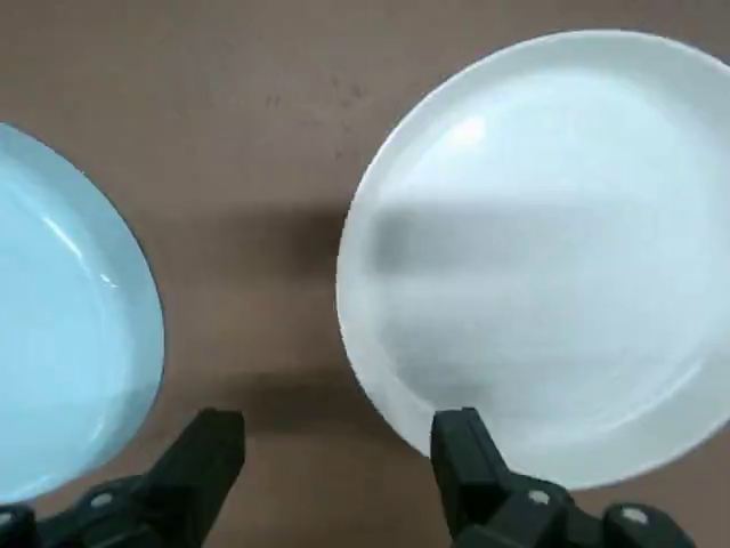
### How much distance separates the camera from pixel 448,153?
It's roughly 177 mm from the lens.

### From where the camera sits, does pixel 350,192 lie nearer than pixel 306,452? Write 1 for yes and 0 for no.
1

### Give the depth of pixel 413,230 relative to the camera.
Somewhere near 185 mm.

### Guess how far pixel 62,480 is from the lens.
It's roughly 193 mm from the lens.

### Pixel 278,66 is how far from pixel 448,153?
Roughly 75 mm.

